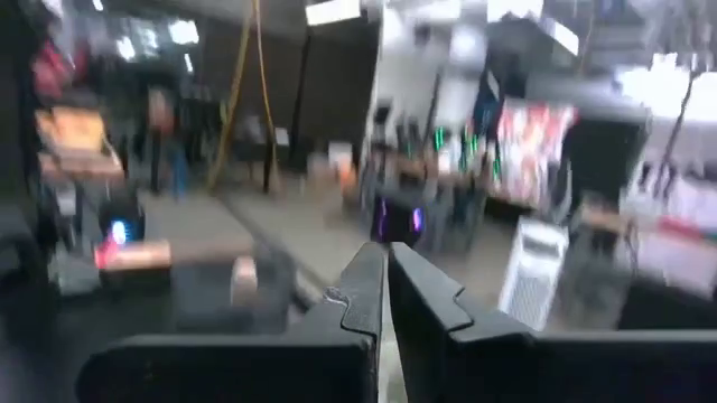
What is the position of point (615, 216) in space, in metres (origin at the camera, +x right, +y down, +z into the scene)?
(1.715, 0.126, 2.389)

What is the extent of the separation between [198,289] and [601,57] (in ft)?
14.37

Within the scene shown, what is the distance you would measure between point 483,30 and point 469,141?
53.19 inches

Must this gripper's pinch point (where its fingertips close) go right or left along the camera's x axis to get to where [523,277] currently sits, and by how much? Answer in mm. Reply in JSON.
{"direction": "right", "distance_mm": 586}

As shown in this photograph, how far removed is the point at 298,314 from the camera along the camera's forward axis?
0.62 metres

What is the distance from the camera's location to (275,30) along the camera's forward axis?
13.801 ft

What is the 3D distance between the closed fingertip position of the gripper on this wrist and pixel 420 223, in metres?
3.37

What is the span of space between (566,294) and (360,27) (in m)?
3.62

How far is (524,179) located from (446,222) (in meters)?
1.14

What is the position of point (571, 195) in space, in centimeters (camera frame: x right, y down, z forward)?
(218.4, -2.3, 367.1)

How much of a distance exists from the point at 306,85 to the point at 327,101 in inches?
12.56

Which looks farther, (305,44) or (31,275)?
(305,44)

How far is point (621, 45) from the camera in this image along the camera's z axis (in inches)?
138.53

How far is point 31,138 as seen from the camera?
1.544 ft

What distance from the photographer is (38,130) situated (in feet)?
1.57

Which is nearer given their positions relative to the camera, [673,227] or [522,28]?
[673,227]

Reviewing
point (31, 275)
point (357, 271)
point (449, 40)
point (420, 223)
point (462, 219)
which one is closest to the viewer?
point (357, 271)

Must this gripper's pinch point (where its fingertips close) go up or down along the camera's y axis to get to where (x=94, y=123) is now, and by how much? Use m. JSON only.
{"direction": "up", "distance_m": 0.387}

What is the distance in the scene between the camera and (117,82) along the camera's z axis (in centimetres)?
347.4

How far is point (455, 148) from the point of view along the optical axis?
12.221ft

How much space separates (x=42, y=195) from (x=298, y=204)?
13.763 feet

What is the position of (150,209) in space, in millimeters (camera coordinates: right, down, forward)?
(-1934, 115, 3400)

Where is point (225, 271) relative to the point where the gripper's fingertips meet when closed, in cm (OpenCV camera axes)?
(-23.7, 10.9, 51.9)

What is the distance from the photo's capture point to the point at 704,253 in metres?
2.08

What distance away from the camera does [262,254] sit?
0.71m

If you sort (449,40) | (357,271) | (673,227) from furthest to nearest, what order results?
(449,40), (673,227), (357,271)

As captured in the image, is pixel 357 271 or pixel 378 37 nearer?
pixel 357 271
